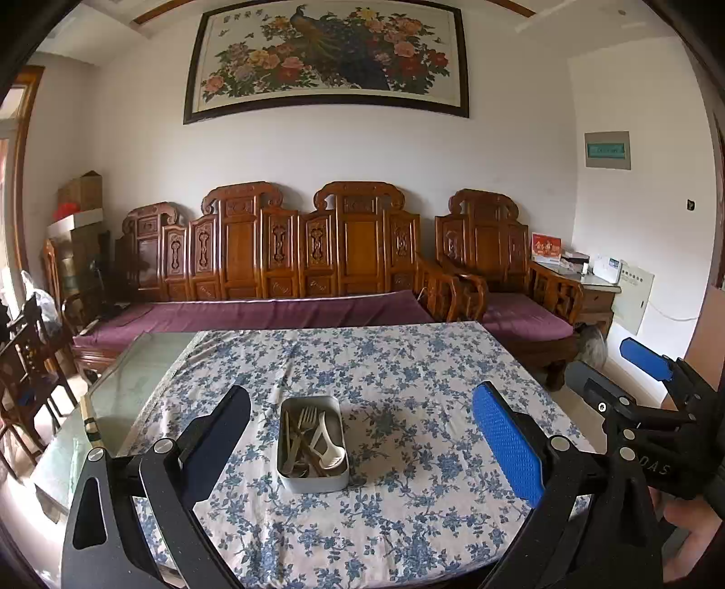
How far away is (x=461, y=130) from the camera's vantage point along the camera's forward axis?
1.411 meters

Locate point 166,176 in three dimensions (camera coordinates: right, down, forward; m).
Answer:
(-1.264, -0.857, 1.325)

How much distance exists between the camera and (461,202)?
155.8 cm

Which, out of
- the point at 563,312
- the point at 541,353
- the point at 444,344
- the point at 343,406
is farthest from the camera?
the point at 563,312

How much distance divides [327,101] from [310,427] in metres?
1.631

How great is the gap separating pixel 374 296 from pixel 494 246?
848 millimetres

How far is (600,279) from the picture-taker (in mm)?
1389

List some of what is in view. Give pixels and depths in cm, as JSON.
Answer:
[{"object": "blue-flowered white tablecloth", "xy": [408, 521], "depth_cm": 34.8}, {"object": "grey rounded-rectangular metal tin", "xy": [313, 483], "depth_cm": 38.4}]

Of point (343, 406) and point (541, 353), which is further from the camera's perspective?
point (541, 353)

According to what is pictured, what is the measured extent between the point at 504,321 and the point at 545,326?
0.237m

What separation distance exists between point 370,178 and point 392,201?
187mm

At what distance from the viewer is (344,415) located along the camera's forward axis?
23.20 inches

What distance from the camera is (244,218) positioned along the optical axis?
1.451 meters

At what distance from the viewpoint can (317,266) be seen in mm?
1542

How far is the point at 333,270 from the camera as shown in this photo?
1555 millimetres

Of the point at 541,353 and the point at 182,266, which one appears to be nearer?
the point at 541,353

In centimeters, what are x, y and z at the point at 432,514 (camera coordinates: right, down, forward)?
(11.7, 34.0, 35.7)

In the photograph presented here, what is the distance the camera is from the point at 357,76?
1221 mm
